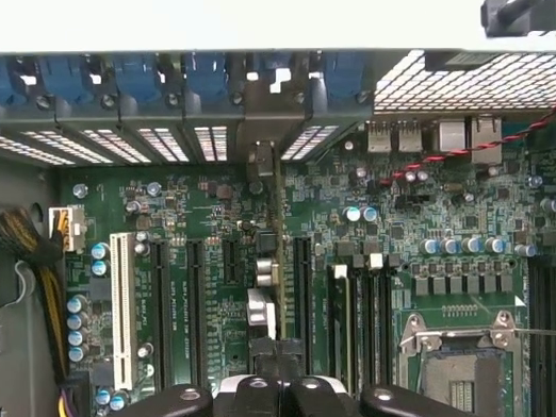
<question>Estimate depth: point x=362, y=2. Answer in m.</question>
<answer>0.099 meters</answer>
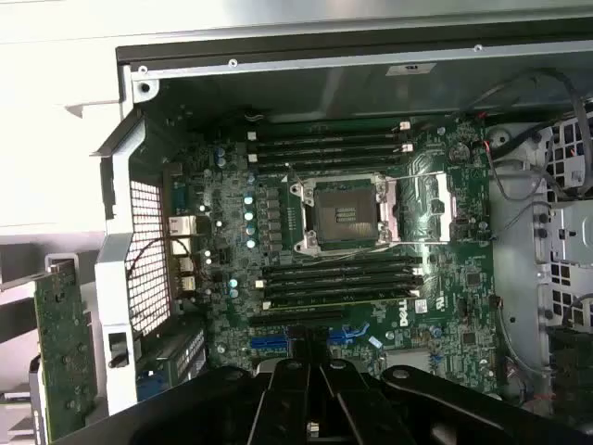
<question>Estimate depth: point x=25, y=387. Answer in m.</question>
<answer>0.353 meters</answer>
